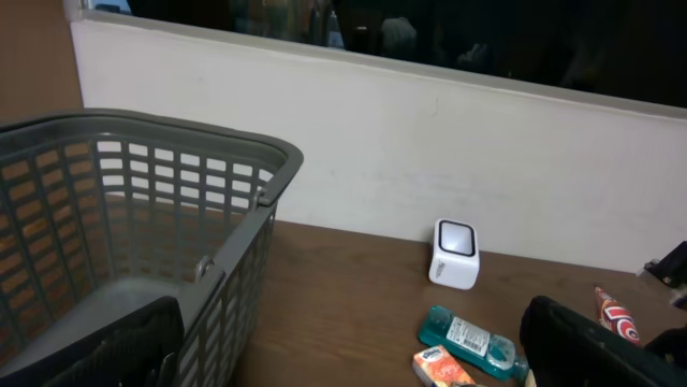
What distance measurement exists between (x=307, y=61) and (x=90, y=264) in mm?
475

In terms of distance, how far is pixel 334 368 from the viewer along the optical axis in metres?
0.470

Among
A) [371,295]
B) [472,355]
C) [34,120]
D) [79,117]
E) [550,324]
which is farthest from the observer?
[371,295]

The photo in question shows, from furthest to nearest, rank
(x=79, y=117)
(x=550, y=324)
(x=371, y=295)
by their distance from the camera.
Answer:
(x=371, y=295) → (x=79, y=117) → (x=550, y=324)

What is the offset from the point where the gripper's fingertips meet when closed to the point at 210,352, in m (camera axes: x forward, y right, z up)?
(0.182, -0.106, -0.093)

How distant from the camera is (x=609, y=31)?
2.170ft

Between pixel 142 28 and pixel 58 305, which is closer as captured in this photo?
pixel 58 305

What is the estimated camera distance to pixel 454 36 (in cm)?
67.5

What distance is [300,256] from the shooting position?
2.222 feet

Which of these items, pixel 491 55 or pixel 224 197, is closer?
pixel 224 197

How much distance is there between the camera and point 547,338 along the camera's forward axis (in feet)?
0.278

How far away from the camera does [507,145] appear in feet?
2.287

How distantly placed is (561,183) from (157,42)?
0.853 meters

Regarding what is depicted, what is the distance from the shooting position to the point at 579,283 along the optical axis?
742 millimetres

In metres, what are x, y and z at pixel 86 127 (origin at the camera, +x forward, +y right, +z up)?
(0.414, -0.311, 0.080)

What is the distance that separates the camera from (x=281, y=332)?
0.509 meters

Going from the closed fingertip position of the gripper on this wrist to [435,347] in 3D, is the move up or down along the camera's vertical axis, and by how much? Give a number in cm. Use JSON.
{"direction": "down", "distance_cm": 18.3}

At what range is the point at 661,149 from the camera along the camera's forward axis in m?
0.689

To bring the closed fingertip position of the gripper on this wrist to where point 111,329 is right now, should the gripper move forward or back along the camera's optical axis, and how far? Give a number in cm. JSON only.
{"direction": "back", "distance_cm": 2.4}

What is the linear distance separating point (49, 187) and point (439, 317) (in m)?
0.539

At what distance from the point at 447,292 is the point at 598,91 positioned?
1.707ft

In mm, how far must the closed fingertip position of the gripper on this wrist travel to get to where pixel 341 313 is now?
491

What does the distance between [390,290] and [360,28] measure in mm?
499

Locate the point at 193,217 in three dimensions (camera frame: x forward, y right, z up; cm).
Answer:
(46.9, -20.4, -3.2)

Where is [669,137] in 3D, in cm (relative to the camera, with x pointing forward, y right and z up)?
(67.9, 63.8, 11.1)

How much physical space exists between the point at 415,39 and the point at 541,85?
0.901 ft

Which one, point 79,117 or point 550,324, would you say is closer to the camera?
point 550,324
